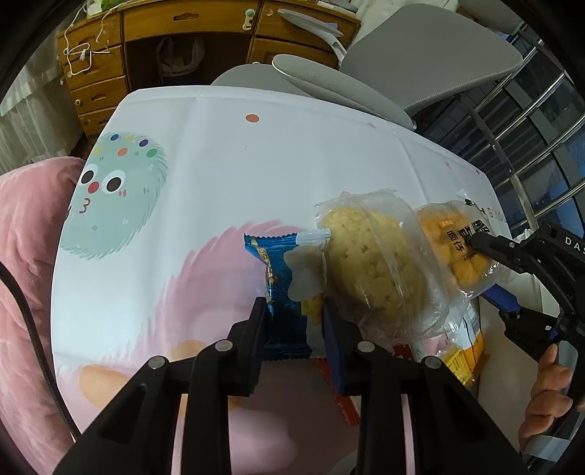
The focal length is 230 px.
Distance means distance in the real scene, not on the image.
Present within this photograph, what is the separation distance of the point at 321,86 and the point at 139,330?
0.989ft

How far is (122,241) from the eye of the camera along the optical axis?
11.9 centimetres

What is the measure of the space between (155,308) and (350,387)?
0.113 metres

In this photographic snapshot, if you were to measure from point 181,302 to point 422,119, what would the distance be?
2.832 ft

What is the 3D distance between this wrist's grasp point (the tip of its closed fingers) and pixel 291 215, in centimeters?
6.4

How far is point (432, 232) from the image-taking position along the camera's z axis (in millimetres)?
150

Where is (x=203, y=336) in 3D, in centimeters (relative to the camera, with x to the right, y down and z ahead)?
(-5.1, 5.1, 11.6)

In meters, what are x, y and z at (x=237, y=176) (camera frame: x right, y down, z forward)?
(-0.040, -0.053, 0.158)

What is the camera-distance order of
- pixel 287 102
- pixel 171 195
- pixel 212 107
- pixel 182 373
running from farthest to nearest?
1. pixel 287 102
2. pixel 212 107
3. pixel 171 195
4. pixel 182 373

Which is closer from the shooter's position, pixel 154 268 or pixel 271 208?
pixel 154 268

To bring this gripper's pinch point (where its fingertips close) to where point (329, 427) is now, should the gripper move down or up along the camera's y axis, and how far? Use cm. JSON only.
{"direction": "down", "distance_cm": 8.5}

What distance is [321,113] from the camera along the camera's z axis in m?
0.216

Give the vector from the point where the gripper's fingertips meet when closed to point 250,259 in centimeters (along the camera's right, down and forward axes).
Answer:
(-2.5, -2.8, 0.9)

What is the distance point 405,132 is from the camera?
10.31 inches

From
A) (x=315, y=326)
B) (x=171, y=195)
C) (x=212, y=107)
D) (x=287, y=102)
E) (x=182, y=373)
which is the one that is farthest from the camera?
(x=287, y=102)

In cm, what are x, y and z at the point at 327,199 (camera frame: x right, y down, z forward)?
(2.9, -3.8, 17.4)

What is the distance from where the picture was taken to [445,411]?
4.1 centimetres

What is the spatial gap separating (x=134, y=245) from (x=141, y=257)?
0.035 feet

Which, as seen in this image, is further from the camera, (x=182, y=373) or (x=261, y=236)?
(x=261, y=236)

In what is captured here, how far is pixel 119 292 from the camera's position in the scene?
0.355ft

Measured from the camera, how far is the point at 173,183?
142 millimetres

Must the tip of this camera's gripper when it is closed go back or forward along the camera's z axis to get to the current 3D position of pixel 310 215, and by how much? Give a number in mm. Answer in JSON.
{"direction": "forward", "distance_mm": 33}

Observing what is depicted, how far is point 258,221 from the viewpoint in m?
0.151

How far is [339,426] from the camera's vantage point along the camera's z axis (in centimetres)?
11.5

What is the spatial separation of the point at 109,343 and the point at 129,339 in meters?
0.016

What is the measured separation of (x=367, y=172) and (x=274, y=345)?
0.173 meters

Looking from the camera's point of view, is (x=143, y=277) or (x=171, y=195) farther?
(x=171, y=195)
